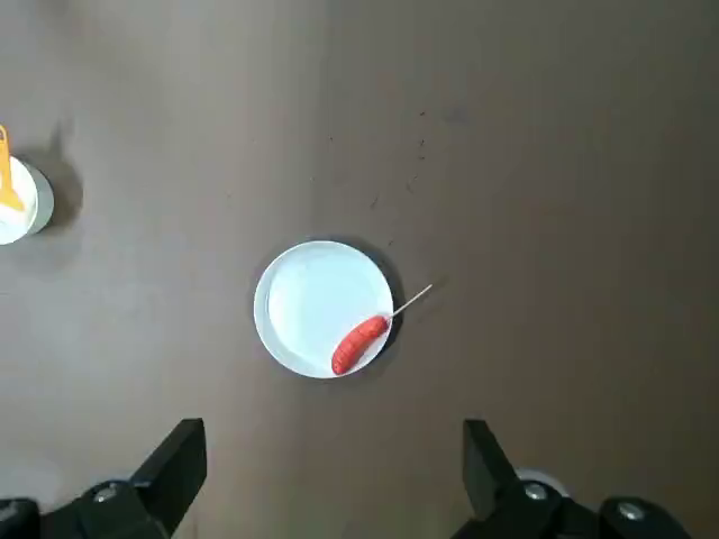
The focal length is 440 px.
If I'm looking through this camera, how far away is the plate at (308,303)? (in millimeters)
587 millimeters
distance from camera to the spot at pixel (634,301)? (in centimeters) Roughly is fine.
58 centimeters
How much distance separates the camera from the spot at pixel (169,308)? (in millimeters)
598 millimeters
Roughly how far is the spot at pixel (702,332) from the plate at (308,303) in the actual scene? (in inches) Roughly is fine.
21 inches
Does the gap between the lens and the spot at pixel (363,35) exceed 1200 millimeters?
no
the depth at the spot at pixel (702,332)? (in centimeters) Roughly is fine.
58 centimeters
